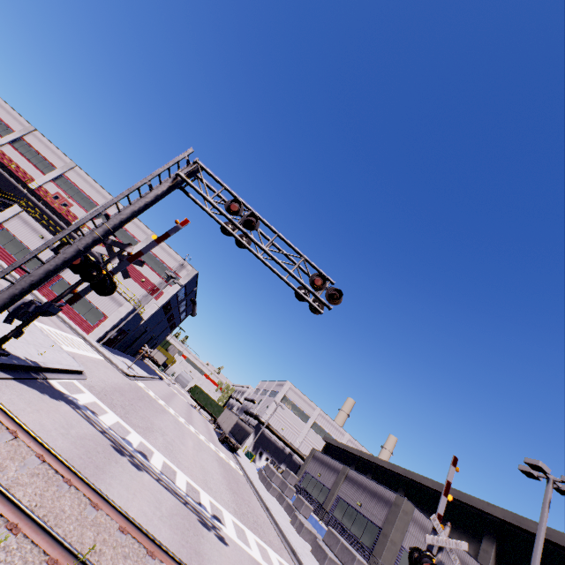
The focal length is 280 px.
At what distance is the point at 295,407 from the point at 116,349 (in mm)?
35320

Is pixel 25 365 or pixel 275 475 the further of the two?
pixel 275 475

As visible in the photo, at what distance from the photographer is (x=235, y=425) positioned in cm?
4878

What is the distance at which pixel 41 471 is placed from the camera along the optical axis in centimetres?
576

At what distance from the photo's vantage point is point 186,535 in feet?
28.1

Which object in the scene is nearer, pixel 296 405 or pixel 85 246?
pixel 85 246

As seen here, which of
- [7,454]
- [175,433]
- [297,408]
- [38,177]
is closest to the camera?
[7,454]

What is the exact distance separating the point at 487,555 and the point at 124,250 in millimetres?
31804

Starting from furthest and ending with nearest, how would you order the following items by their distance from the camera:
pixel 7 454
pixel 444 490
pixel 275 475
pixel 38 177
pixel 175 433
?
pixel 38 177, pixel 275 475, pixel 175 433, pixel 444 490, pixel 7 454

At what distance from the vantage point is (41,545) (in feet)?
13.8

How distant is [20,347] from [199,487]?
9.97 metres

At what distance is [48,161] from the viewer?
41344 mm

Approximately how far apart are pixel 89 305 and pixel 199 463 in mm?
21326

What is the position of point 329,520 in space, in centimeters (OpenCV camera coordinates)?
(377, 1900, 2256)

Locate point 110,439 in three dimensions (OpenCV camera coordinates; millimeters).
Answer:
(-6444, 5881, 10602)

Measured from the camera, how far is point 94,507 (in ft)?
19.6

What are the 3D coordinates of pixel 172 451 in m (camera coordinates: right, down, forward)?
(-6.13, 9.43, 15.76)

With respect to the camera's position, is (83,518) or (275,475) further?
(275,475)

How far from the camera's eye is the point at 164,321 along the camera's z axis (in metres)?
49.4

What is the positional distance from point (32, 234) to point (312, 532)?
128 ft

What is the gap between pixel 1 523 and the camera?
414cm

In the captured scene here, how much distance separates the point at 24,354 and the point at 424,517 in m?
26.3

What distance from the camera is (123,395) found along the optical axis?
61.3 feet
